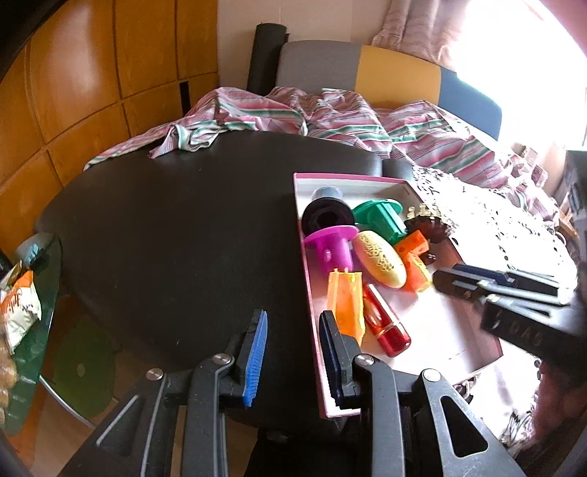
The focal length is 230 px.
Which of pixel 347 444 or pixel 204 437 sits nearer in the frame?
pixel 204 437

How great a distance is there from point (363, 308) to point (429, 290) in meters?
0.096

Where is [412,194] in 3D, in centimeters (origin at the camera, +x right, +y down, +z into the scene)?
(18.8, -9.6, 30.6)

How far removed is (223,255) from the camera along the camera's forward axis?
0.822ft

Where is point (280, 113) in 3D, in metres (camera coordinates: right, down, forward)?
(-0.033, -0.423, 0.568)

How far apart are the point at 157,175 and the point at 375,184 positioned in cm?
41.1

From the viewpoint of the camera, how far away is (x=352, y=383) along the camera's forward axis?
70 mm

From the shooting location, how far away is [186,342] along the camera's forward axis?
180mm

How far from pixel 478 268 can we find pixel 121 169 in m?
0.689

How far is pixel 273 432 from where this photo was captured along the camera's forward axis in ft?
0.444

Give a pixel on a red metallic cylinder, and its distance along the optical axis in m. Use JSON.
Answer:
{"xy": [385, 323], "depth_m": 0.175}

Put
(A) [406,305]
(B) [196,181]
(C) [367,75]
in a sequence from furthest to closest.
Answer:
1. (C) [367,75]
2. (B) [196,181]
3. (A) [406,305]

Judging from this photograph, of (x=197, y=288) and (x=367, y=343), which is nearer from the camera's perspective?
(x=367, y=343)

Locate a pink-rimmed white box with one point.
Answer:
[310, 290]

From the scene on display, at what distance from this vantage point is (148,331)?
0.183 metres

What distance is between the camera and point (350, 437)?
0.132 meters

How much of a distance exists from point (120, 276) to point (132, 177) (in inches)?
11.55

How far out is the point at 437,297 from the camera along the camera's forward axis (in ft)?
0.695

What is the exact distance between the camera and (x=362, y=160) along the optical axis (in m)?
0.438

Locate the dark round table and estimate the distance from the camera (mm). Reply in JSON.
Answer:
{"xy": [176, 235], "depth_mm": 270}
